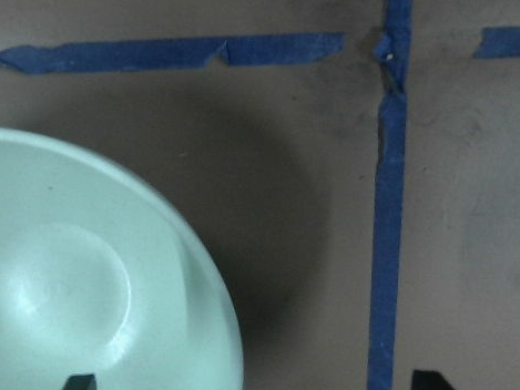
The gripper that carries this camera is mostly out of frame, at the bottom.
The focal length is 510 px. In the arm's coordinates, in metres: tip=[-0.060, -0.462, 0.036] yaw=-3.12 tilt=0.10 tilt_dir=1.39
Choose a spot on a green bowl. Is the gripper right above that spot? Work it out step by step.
Green bowl: pixel (22, 265)
Where the gripper would land: (246, 332)
Gap right in the picture ≈ -0.082 m
Gap up in the picture ≈ 0.030 m
Picture right, in the arm's axes = (cos(yaw), sin(yaw)) = (cos(-3.12), sin(-3.12)) = (-1.000, -0.022)
Picture up, in the arm's axes = (-sin(yaw), cos(yaw)) = (0.022, -1.000)
Move = gap right * picture right + gap up * picture up = -0.082 * (-1.000, -0.022) + 0.030 * (0.022, -1.000) = (0.083, -0.028) m
Target = tip + move = (-0.060, -0.462) + (0.083, -0.028) = (0.023, -0.490) m
Length of the move = sqrt(0.083^2 + (-0.028)^2) = 0.088 m
Lined up (within 0.02 m)? 0.088 >= 0.02, so no
